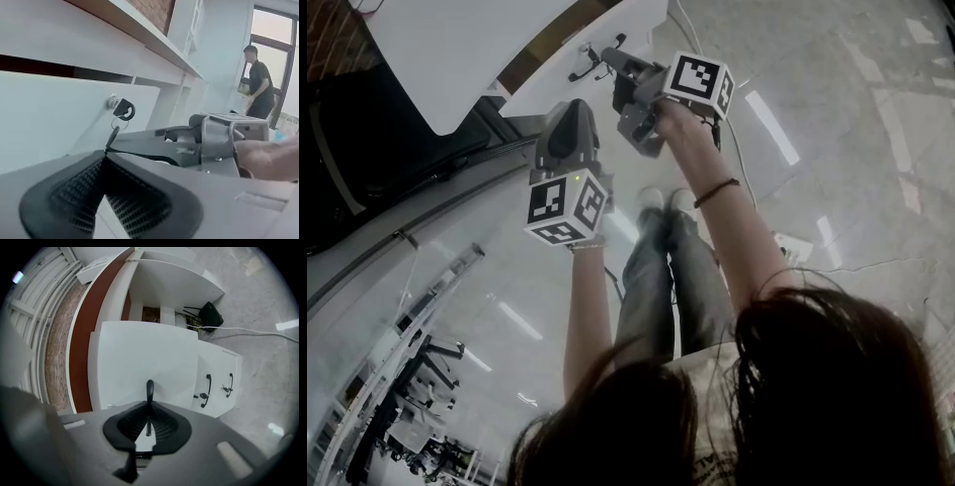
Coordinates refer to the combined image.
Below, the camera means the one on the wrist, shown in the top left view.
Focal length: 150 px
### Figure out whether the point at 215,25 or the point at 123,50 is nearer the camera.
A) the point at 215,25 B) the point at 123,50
B) the point at 123,50

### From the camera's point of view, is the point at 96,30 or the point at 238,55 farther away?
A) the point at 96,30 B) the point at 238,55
B) the point at 238,55

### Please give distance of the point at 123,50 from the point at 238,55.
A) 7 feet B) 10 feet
B) 10 feet

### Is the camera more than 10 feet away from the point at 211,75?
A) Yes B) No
B) No

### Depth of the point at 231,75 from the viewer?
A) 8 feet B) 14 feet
A) 8 feet

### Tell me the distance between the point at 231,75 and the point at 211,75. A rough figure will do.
1 foot.

